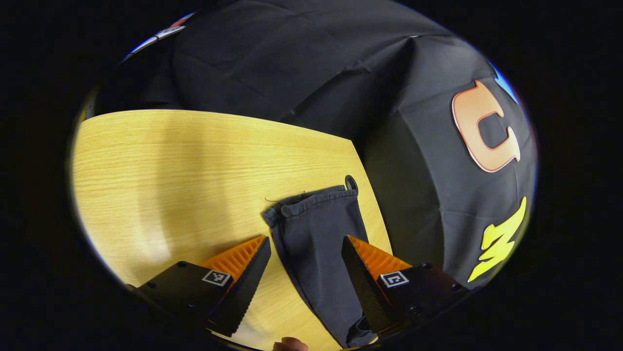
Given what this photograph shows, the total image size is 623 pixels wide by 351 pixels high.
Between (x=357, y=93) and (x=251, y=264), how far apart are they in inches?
21.36

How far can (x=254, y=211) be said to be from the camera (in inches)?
6.32

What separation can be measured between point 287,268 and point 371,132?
431mm

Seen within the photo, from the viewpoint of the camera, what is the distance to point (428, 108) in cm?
28.0

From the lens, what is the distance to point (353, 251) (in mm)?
110

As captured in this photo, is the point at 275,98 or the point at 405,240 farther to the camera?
the point at 275,98

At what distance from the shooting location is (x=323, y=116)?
530 mm

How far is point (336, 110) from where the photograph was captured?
49.2 centimetres

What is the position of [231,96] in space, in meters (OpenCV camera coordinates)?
(-0.269, -0.319, 0.418)

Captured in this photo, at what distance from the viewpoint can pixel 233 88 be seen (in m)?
0.383

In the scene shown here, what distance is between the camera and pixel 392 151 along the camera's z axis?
14.57 inches

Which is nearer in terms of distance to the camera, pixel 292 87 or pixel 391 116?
pixel 391 116

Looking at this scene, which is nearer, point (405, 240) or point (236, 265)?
point (236, 265)

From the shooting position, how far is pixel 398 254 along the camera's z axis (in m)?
0.378

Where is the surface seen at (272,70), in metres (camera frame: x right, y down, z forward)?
(-0.114, -0.373, 0.359)

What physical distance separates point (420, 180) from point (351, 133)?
276 millimetres

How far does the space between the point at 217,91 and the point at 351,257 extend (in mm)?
584
